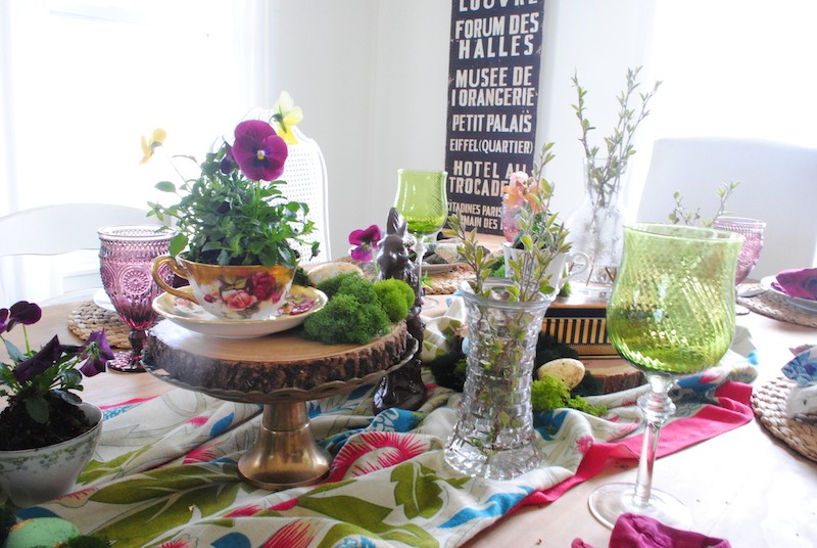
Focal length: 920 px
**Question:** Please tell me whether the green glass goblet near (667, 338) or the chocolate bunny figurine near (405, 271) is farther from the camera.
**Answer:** The chocolate bunny figurine.

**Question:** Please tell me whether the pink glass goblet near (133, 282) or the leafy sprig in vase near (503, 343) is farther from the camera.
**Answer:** The pink glass goblet.

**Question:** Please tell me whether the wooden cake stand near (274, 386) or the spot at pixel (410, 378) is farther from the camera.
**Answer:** The spot at pixel (410, 378).

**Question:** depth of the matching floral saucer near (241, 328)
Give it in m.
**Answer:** 0.722 m.

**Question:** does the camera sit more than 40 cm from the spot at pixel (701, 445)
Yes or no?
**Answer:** Yes.

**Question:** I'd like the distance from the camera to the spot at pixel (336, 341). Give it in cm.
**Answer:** 72.5 cm.

